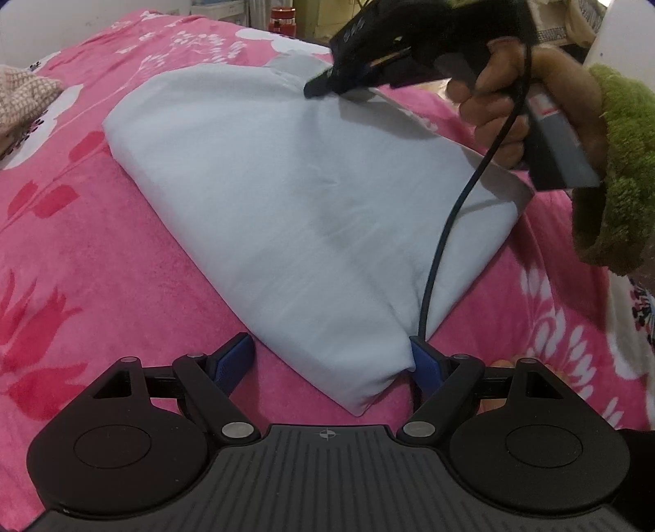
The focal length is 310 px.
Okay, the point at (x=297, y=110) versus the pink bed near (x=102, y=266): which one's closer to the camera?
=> pink bed near (x=102, y=266)
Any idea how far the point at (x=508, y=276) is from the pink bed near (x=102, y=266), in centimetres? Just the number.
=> 24.4
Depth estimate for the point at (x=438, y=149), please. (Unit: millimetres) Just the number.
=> 187
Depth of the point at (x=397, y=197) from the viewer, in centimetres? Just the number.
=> 16.9
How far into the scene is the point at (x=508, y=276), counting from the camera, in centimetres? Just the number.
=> 16.4
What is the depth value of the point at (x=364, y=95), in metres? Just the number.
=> 0.203
